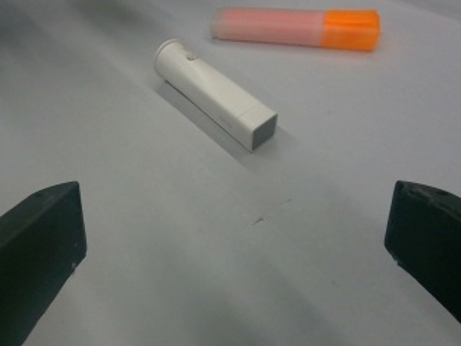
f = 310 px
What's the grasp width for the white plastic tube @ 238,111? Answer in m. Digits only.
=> 0.022
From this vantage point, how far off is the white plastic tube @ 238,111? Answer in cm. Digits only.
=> 16.6
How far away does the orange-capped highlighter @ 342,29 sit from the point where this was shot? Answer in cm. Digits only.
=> 20.6
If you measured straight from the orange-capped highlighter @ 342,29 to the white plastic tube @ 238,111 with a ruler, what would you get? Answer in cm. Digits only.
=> 10.4
